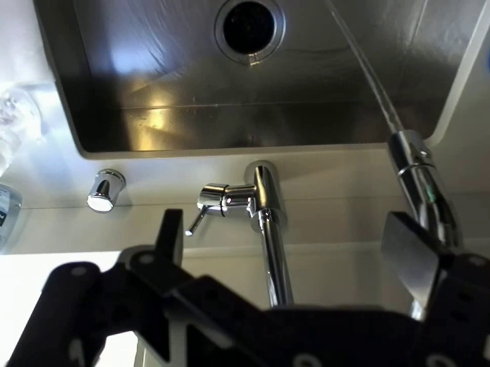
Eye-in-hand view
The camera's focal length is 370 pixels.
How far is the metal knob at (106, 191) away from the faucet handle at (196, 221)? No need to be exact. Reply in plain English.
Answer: Straight line: 147 millimetres.
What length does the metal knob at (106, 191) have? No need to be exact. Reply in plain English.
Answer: close to 71 millimetres
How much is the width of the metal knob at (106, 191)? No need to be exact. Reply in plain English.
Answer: roughly 41 millimetres
